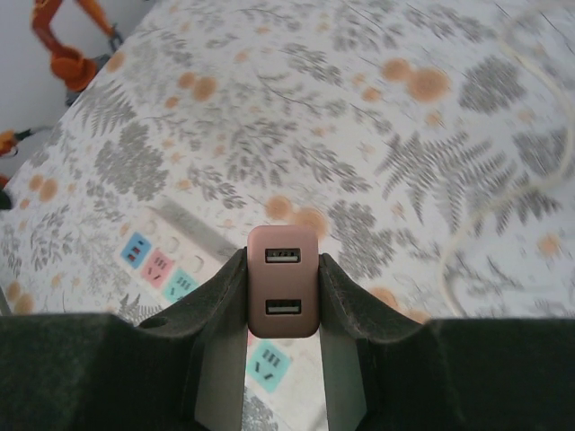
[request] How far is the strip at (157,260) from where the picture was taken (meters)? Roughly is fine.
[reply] 0.40 meters from the camera.
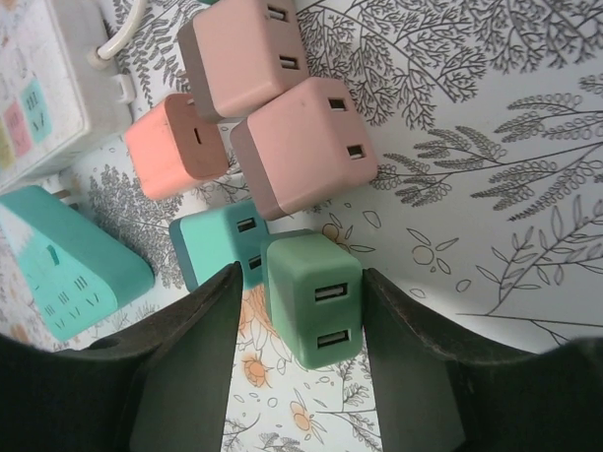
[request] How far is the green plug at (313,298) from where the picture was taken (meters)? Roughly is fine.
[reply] 0.13 meters from the camera.
